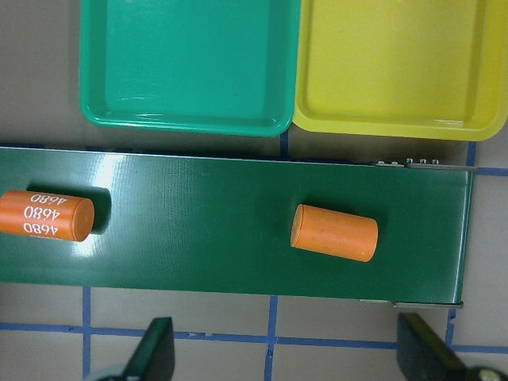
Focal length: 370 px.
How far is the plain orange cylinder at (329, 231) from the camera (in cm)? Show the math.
Real size: about 8.7 cm
Endpoints: (293, 224), (376, 242)
Apparent size = sqrt((376 - 293)^2 + (242 - 224)^2) = 85 px
Depth = focal length * real size / apparent size = 370 * 8.7 / 85 = 37.9 cm
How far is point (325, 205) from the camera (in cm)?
40.7
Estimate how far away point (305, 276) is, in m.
0.42
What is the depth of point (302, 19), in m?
0.44
